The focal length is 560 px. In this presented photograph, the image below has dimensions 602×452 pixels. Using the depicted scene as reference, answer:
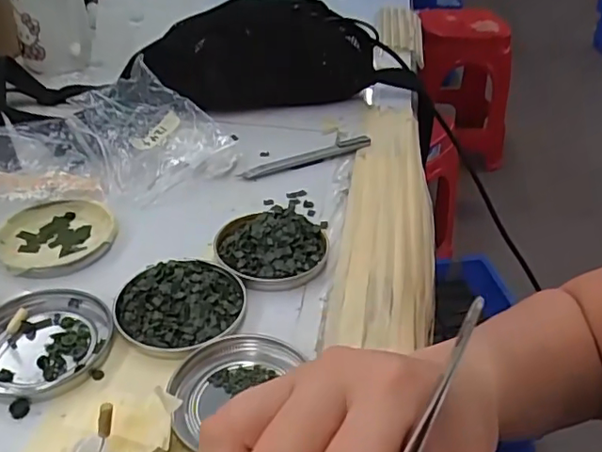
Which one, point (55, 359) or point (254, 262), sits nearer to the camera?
point (55, 359)

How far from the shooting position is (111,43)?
0.806 m

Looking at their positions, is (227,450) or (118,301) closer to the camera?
(227,450)

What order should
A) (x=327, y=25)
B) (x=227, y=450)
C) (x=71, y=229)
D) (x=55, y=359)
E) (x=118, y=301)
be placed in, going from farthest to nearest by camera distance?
1. (x=327, y=25)
2. (x=71, y=229)
3. (x=118, y=301)
4. (x=55, y=359)
5. (x=227, y=450)

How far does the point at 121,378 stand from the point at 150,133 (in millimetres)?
244

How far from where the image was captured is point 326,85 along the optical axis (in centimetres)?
73.1

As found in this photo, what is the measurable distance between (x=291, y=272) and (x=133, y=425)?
15.5cm

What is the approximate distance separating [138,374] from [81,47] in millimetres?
460

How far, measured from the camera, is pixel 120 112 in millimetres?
504

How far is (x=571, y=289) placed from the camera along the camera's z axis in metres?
0.378

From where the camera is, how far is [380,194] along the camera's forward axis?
0.459m

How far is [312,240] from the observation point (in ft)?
1.317

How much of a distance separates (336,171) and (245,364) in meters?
0.231

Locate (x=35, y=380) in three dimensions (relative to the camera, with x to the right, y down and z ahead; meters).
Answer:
(-0.145, 0.085, 0.305)

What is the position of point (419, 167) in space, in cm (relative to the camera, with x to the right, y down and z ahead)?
(10.9, -5.4, 51.2)

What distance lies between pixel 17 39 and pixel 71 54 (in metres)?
0.060

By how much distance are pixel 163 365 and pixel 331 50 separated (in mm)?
449

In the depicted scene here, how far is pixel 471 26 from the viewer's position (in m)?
1.919

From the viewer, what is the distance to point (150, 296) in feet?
1.127

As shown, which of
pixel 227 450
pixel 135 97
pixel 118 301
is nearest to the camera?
pixel 227 450

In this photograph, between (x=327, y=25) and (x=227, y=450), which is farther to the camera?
(x=327, y=25)

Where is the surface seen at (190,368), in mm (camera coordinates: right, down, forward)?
(-62, 80, 312)

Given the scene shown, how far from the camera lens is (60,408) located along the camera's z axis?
0.959ft
